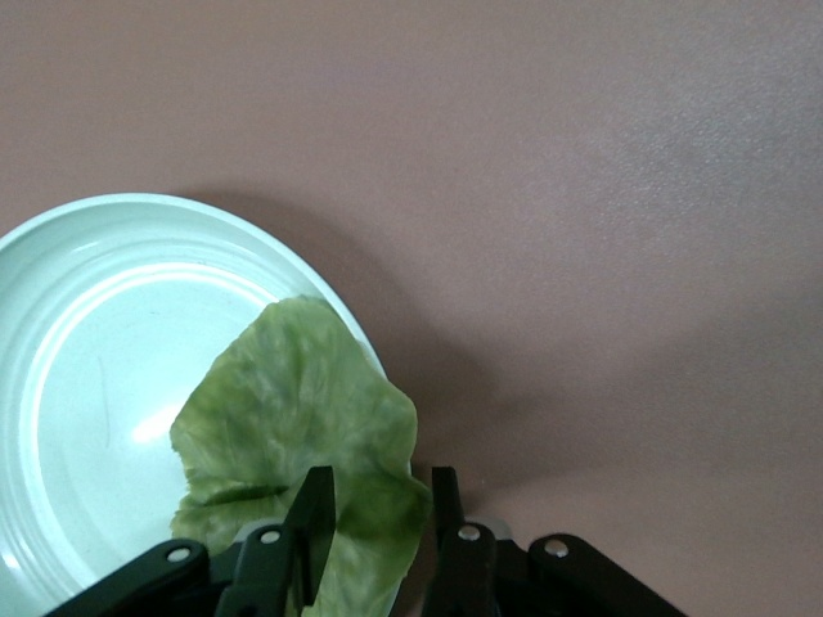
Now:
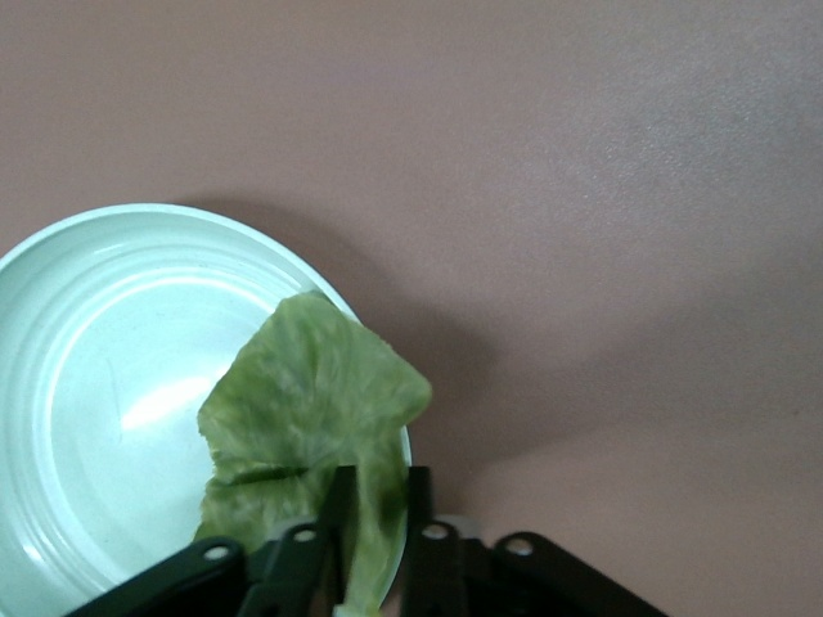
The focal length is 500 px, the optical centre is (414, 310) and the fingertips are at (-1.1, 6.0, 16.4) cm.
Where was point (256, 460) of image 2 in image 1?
[233, 479]
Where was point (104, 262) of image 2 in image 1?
[99, 255]
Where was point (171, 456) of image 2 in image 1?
[159, 465]
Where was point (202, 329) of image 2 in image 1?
[198, 330]
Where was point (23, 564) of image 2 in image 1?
[0, 573]
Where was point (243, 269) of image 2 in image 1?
[243, 268]
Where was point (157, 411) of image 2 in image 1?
[146, 416]
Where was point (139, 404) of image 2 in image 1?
[128, 407]
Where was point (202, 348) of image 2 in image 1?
[197, 351]
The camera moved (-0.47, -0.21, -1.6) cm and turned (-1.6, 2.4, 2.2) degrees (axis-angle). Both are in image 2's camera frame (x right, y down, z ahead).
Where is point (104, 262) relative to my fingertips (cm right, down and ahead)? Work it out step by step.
Same point in image 1: (99, 255)
Lens distortion: small
With the camera's turn undone = (99, 255) rotated by (1.6, -2.4, -2.2) degrees = (66, 252)
Shift in x = 66 - 104 = -38 px
Pixels from centre = 66 - 414 = -348 px
Depth = (focal length · move right - pixels from centre · move ahead) / shift = (500 · (-0.47) - (-348) · (-1.6)) / (-38) = (-235 - 556.8) / (-38) = -791.8 / (-38) = 20.8 cm
Right of the camera = (x - centre x) · depth / focal length = (104 - 414) · 20.8 / 500 = -12.9 cm
Down from the camera = (y - centre y) · depth / focal length = (262 - 310) · 20.8 / 500 = -2.0 cm
From the fingertips = (right, down, depth) - fingertips = (-12.9, -2.0, 20.8) - (-1.1, 6.0, 16.4) = (-11.8, -8.0, 4.4) cm
If I closed now, would that point be between the fingertips? no
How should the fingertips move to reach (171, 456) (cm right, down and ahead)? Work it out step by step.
Same point in image 1: (159, 465)
Lens distortion: small
With the camera's turn undone = (159, 465) rotated by (1.6, -2.4, -2.2) degrees = (140, 463)
Shift in x = 140 - 171 = -31 px
Pixels from centre = 140 - 414 = -274 px
Depth = (focal length · move right - pixels from centre · move ahead) / shift = (500 · (-0.47) - (-274) · (-1.6)) / (-31) = (-235 - 438.4) / (-31) = -673.4 / (-31) = 21.7 cm
Right of the camera ≈ -10.7 cm
Down from the camera ≈ 6.4 cm
From the fingertips = (right, down, depth) - fingertips = (-10.7, 6.4, 21.7) - (-1.1, 6.0, 16.4) = (-9.6, 0.4, 5.3) cm
If I closed now, would that point be between the fingertips? no
